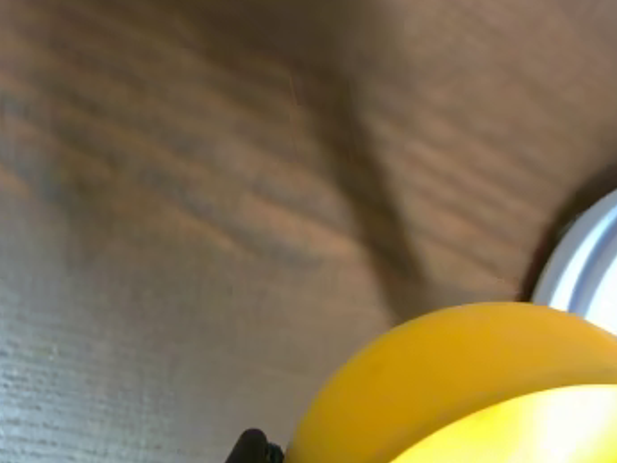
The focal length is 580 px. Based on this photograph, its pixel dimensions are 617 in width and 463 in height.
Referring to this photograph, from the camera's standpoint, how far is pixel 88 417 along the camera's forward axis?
19.5 cm

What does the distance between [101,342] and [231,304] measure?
0.047 metres

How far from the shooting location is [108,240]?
0.630 ft

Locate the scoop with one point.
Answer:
(524, 453)

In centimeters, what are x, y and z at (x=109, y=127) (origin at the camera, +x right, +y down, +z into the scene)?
(-6.5, -3.4, 18.9)

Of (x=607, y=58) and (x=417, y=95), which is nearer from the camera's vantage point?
(x=417, y=95)

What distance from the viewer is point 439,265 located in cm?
24.7

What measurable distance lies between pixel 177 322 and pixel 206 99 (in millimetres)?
79

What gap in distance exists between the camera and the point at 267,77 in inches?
8.21

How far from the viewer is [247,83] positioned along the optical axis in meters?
0.206

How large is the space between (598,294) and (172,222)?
6.68 inches

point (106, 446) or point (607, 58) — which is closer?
point (106, 446)

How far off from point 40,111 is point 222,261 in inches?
3.03

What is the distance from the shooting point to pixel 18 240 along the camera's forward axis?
0.181 metres

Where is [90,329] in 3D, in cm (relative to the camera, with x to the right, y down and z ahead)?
(-7.4, 3.3, 19.3)

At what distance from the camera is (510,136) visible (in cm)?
25.4

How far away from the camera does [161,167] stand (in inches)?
7.75

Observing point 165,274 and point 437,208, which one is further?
point 437,208
